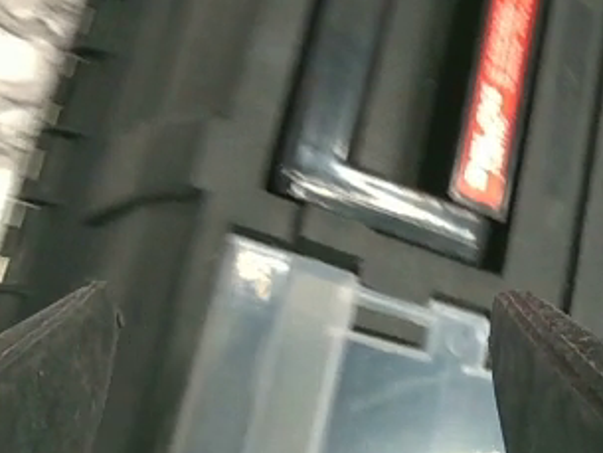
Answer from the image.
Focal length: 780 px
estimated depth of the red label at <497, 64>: 0.243 m.
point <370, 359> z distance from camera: 0.211 m.
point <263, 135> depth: 0.209 m.
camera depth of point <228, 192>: 0.203 m.
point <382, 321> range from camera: 0.214 m.
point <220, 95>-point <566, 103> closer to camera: Point <220, 95>.
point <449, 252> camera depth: 0.226 m.
